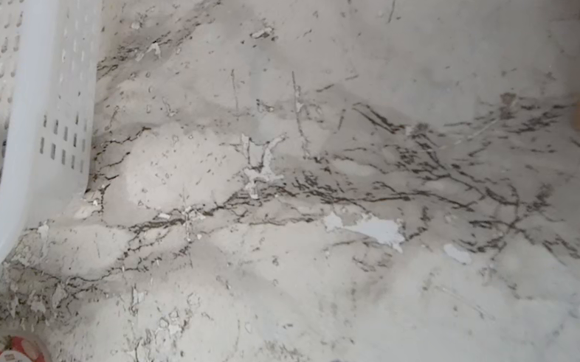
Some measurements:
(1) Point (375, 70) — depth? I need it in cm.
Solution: Approx. 24.6 cm.
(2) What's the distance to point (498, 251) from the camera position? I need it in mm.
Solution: Approx. 230 mm.
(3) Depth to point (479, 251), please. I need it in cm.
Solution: Approx. 23.1 cm.
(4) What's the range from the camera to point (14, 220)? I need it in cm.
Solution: Approx. 15.0 cm.
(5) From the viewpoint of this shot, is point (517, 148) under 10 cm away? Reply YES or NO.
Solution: NO.
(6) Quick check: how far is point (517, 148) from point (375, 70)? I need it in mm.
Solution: Approx. 62 mm.
